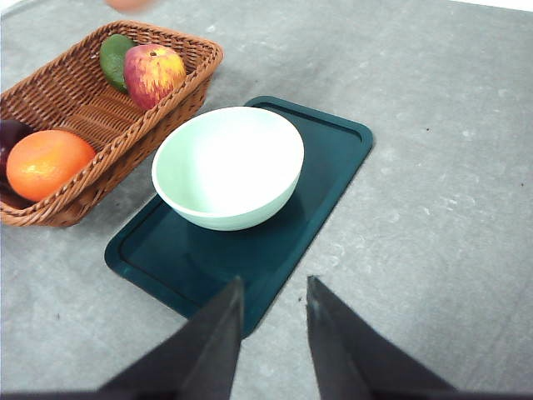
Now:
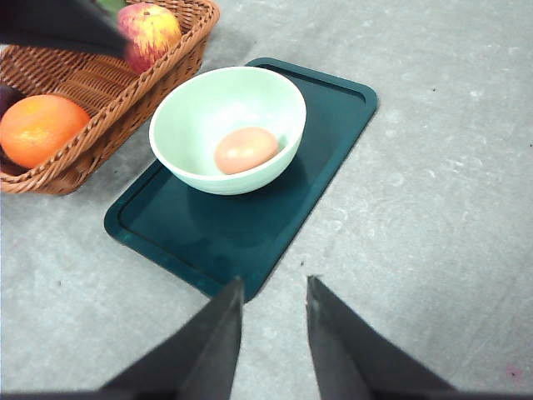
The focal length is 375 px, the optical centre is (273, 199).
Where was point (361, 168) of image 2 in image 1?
[358, 204]
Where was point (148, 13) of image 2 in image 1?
[155, 54]
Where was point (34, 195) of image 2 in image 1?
[37, 227]
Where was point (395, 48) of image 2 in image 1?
[389, 89]
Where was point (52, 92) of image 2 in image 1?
[58, 126]
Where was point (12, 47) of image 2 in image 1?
[22, 83]
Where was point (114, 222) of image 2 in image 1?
[114, 254]
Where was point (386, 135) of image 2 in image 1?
[382, 172]
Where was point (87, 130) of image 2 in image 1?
[92, 165]
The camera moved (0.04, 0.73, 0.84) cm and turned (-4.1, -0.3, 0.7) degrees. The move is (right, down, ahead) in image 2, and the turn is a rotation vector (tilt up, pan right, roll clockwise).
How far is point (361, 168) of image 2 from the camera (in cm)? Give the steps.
Same point in image 1: (358, 204)
Lens distortion: small
Corrected for the turn = (358, 204) rotated by (4.1, 0.3, -0.7) degrees = (360, 176)
Disparity in y = 176 - 168 = 8 px, too small to triangulate
Depth by eye ≈ 35.3 cm
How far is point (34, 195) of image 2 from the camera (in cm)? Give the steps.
Same point in image 1: (37, 227)
Lens distortion: small
Corrected for the turn = (37, 227) rotated by (4.1, 0.3, -0.7) degrees = (41, 203)
Disparity in y = 203 - 195 = 8 px, too small to triangulate
Depth by eye ≈ 38.0 cm
